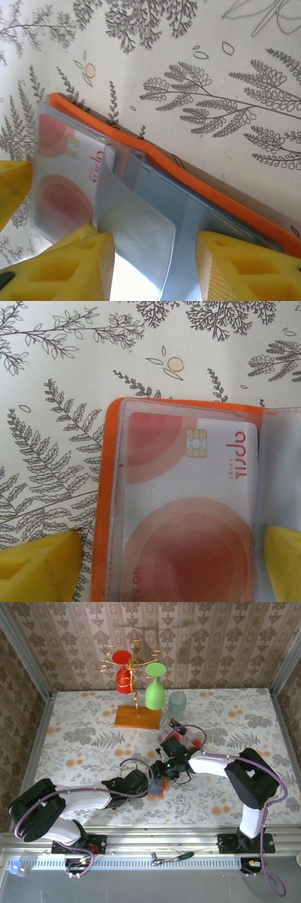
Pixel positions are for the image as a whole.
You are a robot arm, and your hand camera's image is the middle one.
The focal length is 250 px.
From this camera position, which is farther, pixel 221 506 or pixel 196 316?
pixel 196 316

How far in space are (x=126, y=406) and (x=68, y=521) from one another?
52 millimetres

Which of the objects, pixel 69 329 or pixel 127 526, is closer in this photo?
pixel 127 526

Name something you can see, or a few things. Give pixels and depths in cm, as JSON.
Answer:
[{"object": "floral table", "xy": [39, 376], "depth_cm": 10.8}, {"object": "card holder", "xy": [101, 489], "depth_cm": 9.4}, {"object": "credit card", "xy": [183, 489], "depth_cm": 9.2}]

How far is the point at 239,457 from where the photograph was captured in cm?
9.7

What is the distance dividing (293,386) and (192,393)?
50 mm

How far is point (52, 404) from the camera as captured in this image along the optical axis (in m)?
0.107

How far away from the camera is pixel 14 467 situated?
0.102 m

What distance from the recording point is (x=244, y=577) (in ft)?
0.294

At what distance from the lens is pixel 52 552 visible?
7.6cm

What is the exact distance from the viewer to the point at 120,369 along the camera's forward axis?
0.111m

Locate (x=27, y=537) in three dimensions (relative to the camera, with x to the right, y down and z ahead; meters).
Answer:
(-0.048, 0.033, 0.098)

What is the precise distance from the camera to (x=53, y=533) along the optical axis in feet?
0.323

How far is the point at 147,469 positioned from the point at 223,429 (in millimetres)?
35

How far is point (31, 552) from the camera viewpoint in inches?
2.99

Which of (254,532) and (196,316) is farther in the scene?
(196,316)

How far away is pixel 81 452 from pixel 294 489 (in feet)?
0.287

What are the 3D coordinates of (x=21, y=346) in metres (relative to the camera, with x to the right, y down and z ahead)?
(-0.056, -0.046, 0.110)
